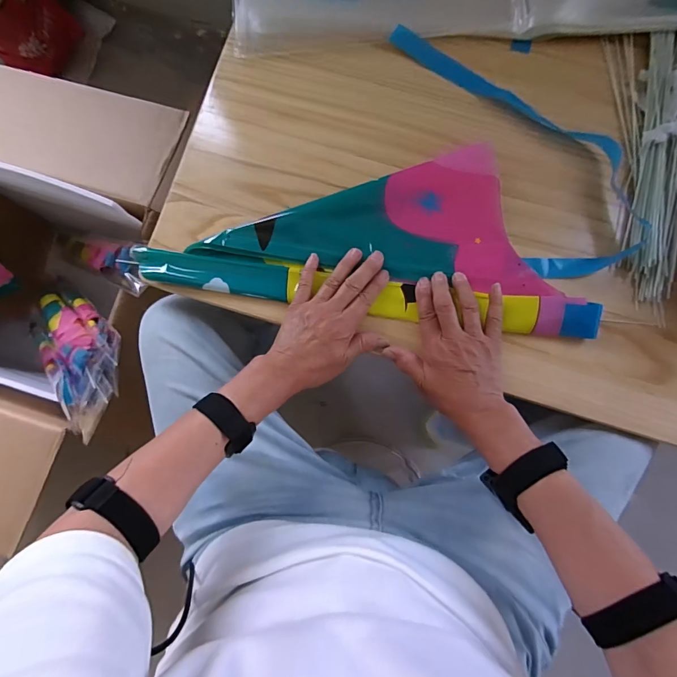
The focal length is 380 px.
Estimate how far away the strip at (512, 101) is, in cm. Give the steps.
Endpoints: (401, 24), (557, 279)
Real size ≈ 36.4 cm
Apparent size = √((557 − 401)² + (279 − 24)²) = 299 px
Distance from the camera = focal length × real size / apparent size = 380 × 36.4 / 299 = 46.3 cm
